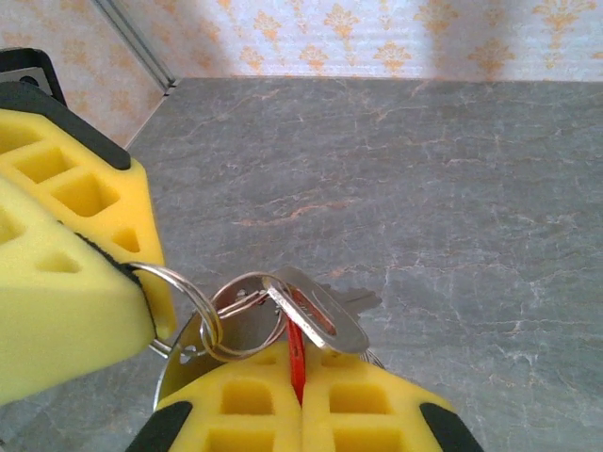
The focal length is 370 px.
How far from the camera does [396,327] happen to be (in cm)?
38.9

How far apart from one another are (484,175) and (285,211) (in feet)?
0.860

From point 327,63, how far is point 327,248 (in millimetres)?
354

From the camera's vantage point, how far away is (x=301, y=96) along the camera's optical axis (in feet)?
2.148

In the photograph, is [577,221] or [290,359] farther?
[577,221]

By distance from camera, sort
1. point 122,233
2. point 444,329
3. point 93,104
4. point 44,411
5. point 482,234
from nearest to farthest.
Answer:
point 122,233 → point 444,329 → point 482,234 → point 44,411 → point 93,104

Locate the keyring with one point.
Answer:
(184,301)

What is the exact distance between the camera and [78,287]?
0.194 feet

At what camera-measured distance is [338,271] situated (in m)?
0.446

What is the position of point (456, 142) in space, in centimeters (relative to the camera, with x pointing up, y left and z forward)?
(10.7, -20.1, 48.9)

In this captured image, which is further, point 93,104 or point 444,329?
point 93,104

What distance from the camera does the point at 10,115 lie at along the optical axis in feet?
0.273

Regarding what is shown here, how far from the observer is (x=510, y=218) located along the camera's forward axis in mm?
409

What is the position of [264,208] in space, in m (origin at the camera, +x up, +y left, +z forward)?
(0.021, 0.060, 0.543)

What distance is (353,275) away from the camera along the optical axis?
437 mm

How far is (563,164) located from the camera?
1.383ft

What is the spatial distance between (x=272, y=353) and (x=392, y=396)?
0.094 feet

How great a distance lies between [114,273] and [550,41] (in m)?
0.568

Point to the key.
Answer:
[341,325]
